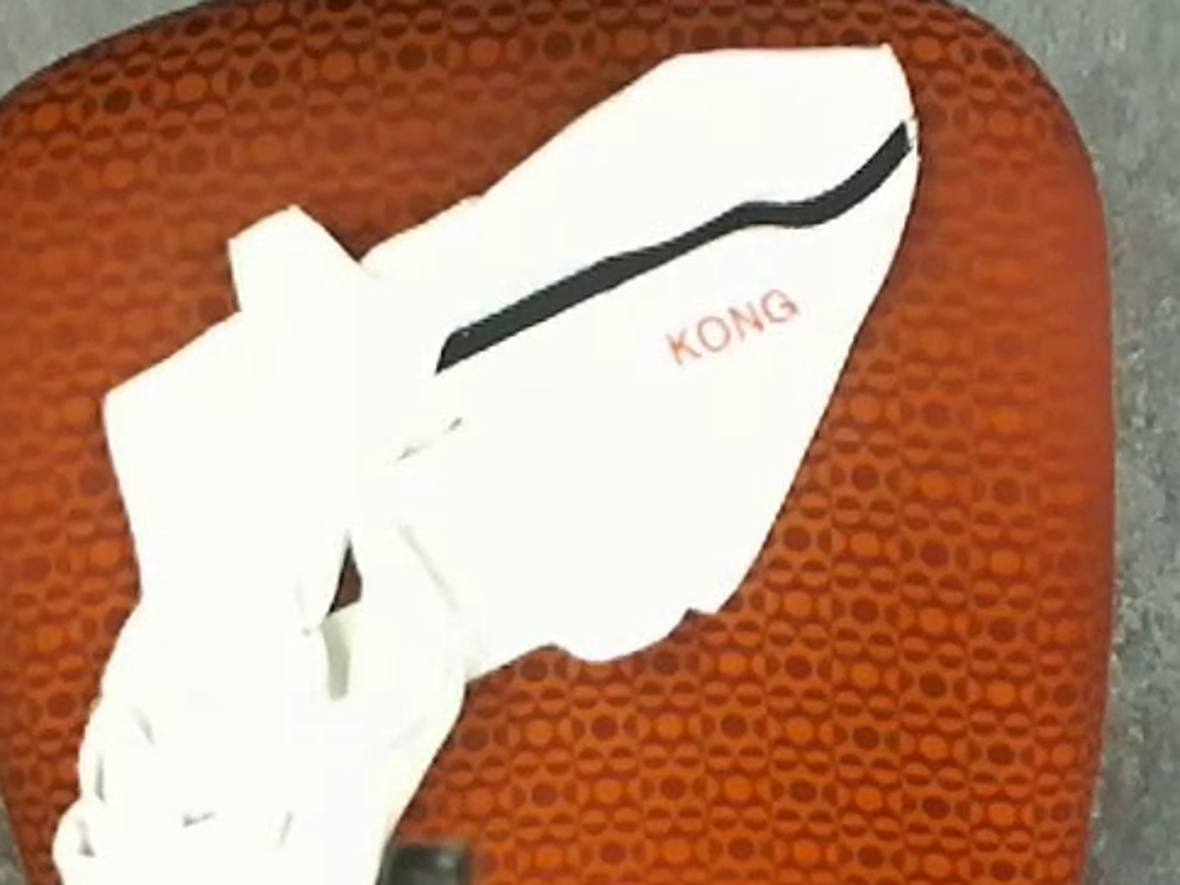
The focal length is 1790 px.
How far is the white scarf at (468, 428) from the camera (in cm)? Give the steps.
Physical size ≈ 43.9 cm
Opposite edges: (78, 754), (900, 68)
Apparent size = √((900 − 78)² + (754 − 68)²) = 1071 px
Distance from the camera = focal length × physical size / apparent size = 1790 × 43.9 / 1071 = 73.4 cm
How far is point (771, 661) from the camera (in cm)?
78.9
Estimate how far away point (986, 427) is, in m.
0.739
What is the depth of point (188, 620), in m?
0.746
